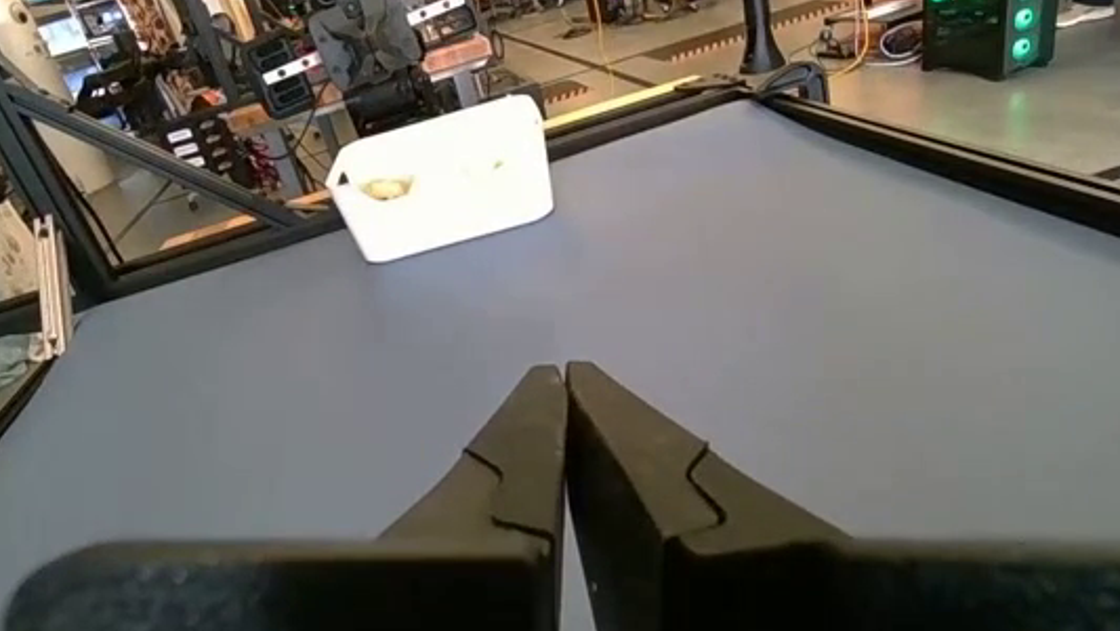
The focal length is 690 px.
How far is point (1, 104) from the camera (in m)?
0.638
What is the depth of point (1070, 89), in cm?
266.0
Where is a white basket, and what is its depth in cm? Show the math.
Position in the image: (499, 188)
Edges: (340, 210), (544, 152)
Size in the image = sqrt((544 - 340)^2 + (210 - 152)^2) = 212 px
Real size ≈ 18.2 cm
Distance from the camera = focal length * real size / size in the image = 690 * 18.2 / 212 = 59.2 cm
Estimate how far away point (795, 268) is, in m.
0.433
